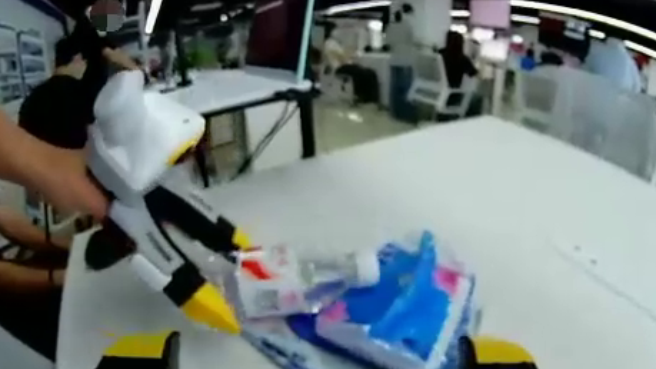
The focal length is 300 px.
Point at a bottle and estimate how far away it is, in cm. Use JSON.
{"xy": [279, 281], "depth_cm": 22.8}
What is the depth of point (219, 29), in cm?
433.8
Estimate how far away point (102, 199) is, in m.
0.176
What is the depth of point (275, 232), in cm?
38.0
